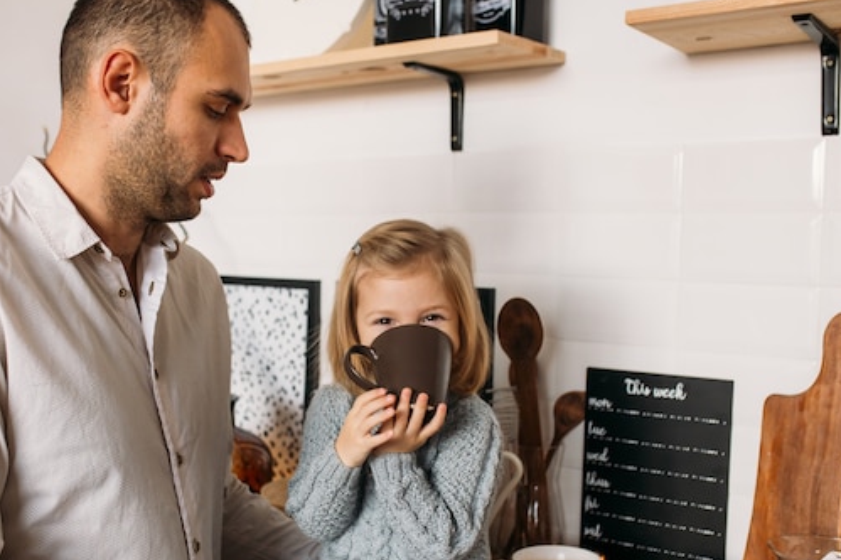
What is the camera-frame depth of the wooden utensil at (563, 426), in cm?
161.9
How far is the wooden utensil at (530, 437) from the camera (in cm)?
163.5
